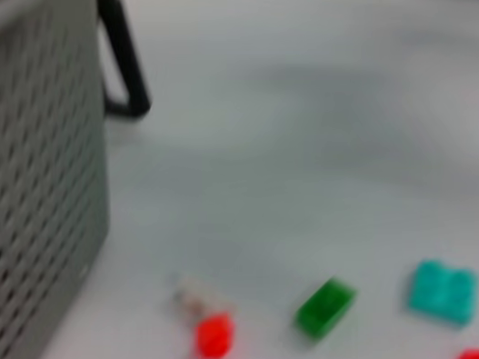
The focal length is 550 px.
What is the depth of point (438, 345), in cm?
28.0
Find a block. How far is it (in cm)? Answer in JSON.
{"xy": [323, 310], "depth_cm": 28.1}
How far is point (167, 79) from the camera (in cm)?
50.7
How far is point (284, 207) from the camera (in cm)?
36.3
